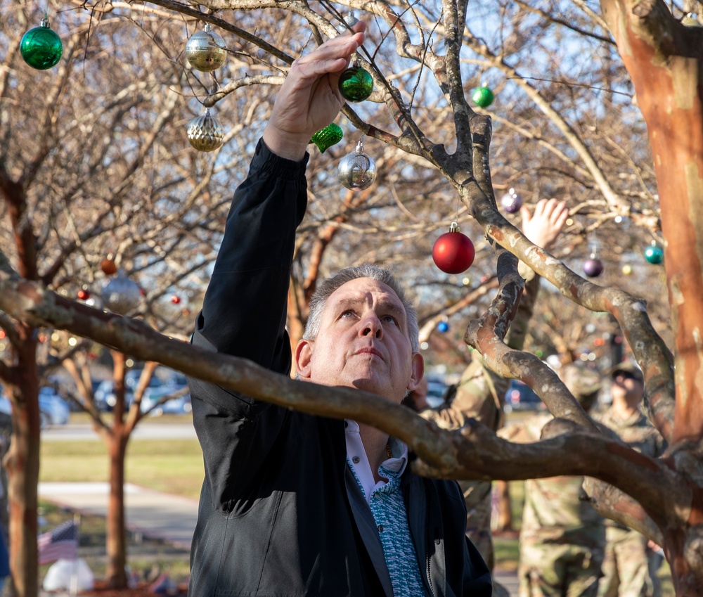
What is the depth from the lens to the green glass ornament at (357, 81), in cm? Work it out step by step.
Edge pixels: (355, 65), (355, 102)
Physical span across the view ≈ 8.5 cm
Span in the image = 102 − 65 = 37 px
Focal length ≈ 810 px
Depth = focal length × physical span ÷ span in the image = 810 × 8.5 ÷ 37 = 186.1 cm
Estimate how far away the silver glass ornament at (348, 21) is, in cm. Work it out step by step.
Edge pixels: (356, 18), (341, 33)
Physical span across the view ≈ 8.1 cm
Span in the image = √((356 − 341)² + (33 − 18)²) = 21 px
Depth = focal length × physical span ÷ span in the image = 810 × 8.1 ÷ 21 = 312.4 cm
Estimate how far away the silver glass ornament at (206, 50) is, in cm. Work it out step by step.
Edge pixels: (191, 36), (221, 66)
Physical span across the view ≈ 14.8 cm
Span in the image = √((221 − 191)² + (66 − 36)²) = 42 px
Depth = focal length × physical span ÷ span in the image = 810 × 14.8 ÷ 42 = 285.4 cm
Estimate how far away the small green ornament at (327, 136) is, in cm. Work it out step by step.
Edge pixels: (315, 144), (340, 127)
Physical span across the view ≈ 9.7 cm
Span in the image = √((340 − 315)² + (144 − 127)²) = 30 px
Depth = focal length × physical span ÷ span in the image = 810 × 9.7 ÷ 30 = 261.9 cm
